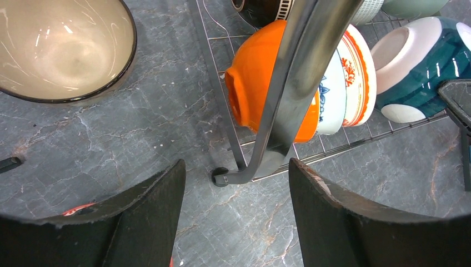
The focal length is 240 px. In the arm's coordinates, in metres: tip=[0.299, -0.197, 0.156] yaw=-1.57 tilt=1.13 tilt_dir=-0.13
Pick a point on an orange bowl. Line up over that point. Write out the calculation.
Orange bowl: pixel (247, 75)
Where the gripper would land: (204, 177)
Offset right in the image ~ 0.018 m
Offset up in the image ~ 0.076 m
Image right, in the arm's axes = (cos(yaw), sin(yaw)) = (cos(-1.57), sin(-1.57)) = (0.001, -1.000)
Image up, in the arm's axes = (-sin(yaw), cos(yaw)) = (1.000, 0.001)
Move = offset right * image right + offset up * image up = 0.018 * (0.001, -1.000) + 0.076 * (1.000, 0.001) = (0.076, -0.018) m
New position = tip + move = (0.299, -0.197) + (0.076, -0.018) = (0.375, -0.215) m
Length of the move = sqrt(0.076**2 + (-0.018)**2) = 0.078 m
Lined up before the move (within 0.02 m)? 0.078 >= 0.02, so no
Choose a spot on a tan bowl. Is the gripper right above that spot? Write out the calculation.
Tan bowl: pixel (69, 38)
Where the gripper would land: (204, 177)
Offset right in the image ~ -0.151 m
Offset up in the image ~ 0.143 m
Image right, in the arm's axes = (cos(yaw), sin(yaw)) = (cos(-1.57), sin(-1.57)) = (0.001, -1.000)
Image up, in the arm's axes = (-sin(yaw), cos(yaw)) = (1.000, 0.001)
Move = offset right * image right + offset up * image up = -0.151 * (0.001, -1.000) + 0.143 * (1.000, 0.001) = (0.143, 0.151) m
New position = tip + move = (0.299, -0.197) + (0.143, 0.151) = (0.442, -0.046) m
Length of the move = sqrt(0.143**2 + 0.151**2) = 0.208 m
Lined up (within 0.02 m)? 0.208 >= 0.02, so no
